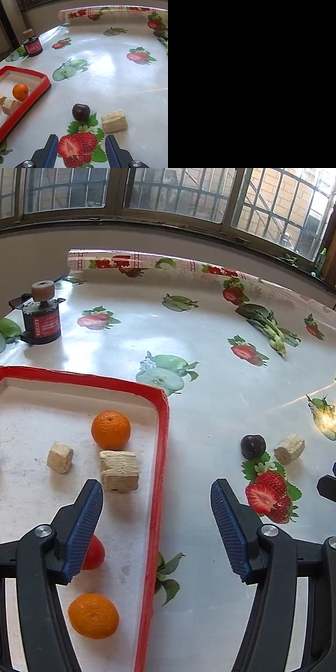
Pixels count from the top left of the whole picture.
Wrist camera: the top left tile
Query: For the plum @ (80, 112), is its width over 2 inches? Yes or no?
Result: no
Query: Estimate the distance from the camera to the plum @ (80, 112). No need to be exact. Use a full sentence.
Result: The camera depth at the plum @ (80, 112) is 8 inches.
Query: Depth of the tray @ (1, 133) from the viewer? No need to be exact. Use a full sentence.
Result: The tray @ (1, 133) has a depth from the camera of 8 inches.
